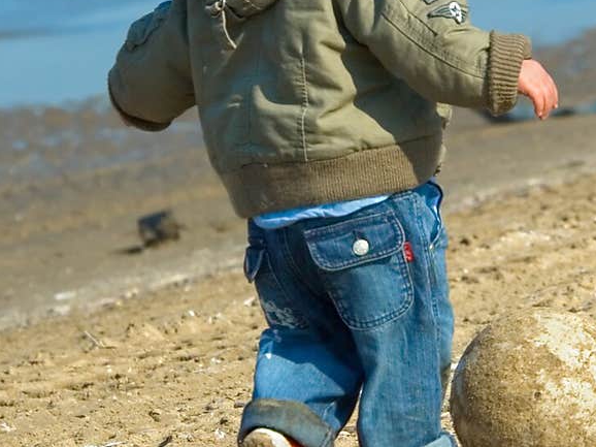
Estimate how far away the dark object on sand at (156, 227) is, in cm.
2004.7
